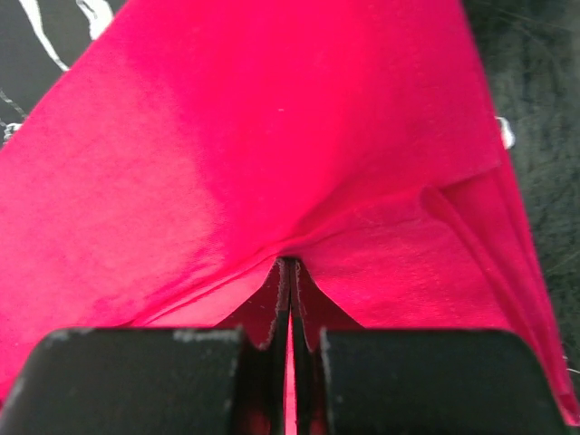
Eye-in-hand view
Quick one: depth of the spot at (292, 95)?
11.6 cm
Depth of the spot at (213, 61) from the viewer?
11.7 cm
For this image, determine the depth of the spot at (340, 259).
14.0 cm
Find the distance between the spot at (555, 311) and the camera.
13.1 cm
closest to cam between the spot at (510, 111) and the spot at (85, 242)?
the spot at (510, 111)
